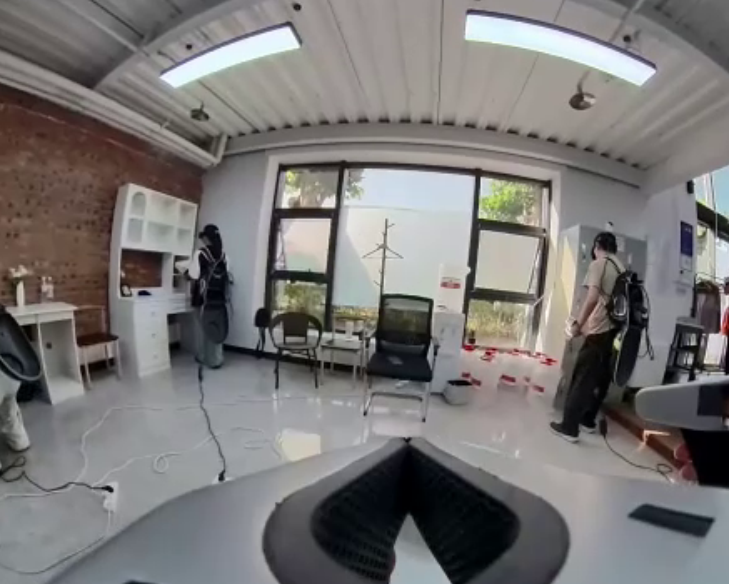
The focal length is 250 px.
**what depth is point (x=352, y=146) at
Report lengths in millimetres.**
2779 millimetres

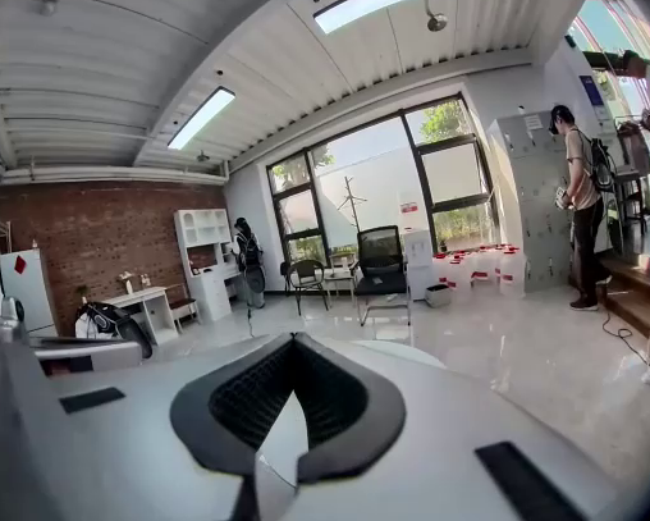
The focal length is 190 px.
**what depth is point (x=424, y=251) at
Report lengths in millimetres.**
2120 millimetres

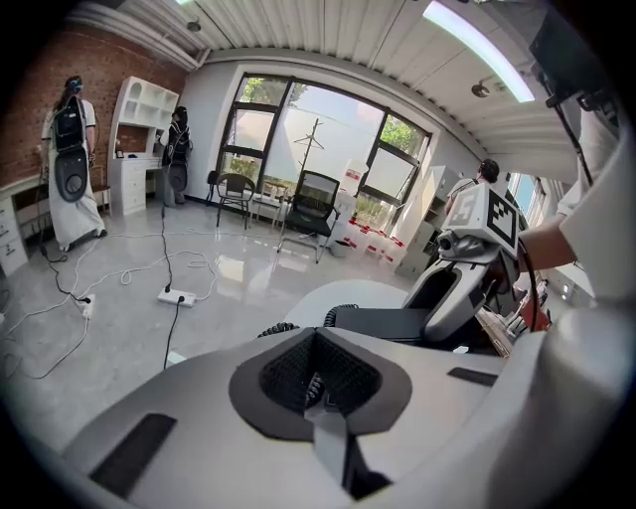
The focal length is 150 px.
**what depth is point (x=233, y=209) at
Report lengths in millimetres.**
2323 millimetres

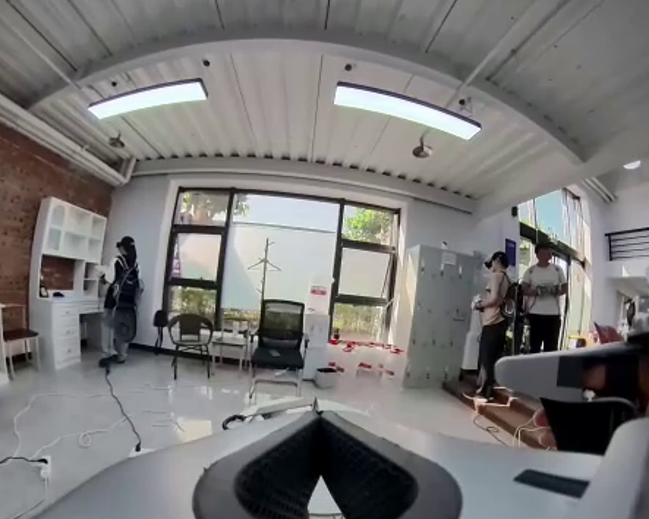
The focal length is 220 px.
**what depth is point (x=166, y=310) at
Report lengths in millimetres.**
2827 millimetres

